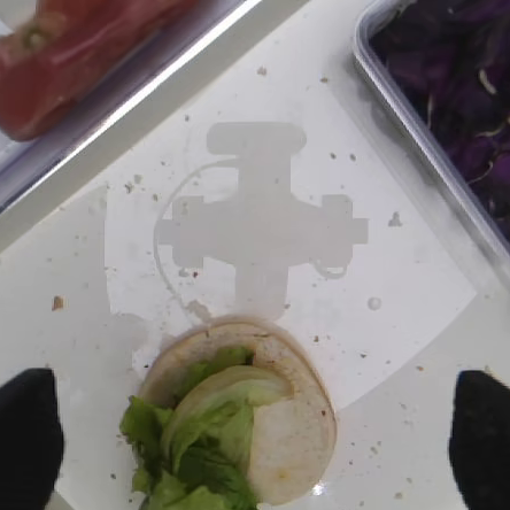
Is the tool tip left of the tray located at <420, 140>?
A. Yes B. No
A
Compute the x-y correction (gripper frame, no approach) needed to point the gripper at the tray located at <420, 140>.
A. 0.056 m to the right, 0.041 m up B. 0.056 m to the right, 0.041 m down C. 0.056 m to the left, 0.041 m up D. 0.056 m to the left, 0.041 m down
A
